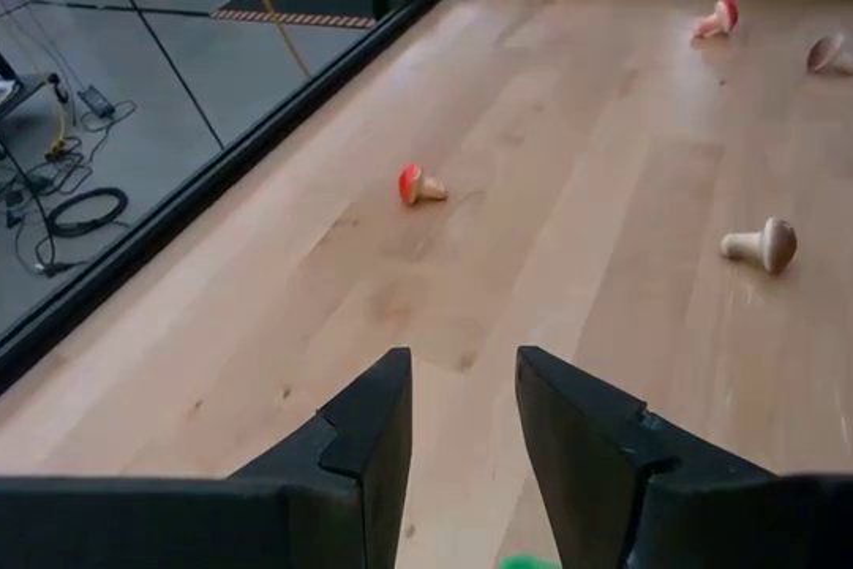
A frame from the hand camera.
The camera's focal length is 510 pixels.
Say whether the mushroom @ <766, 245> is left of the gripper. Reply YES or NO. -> NO
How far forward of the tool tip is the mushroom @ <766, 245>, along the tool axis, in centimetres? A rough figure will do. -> 17 centimetres
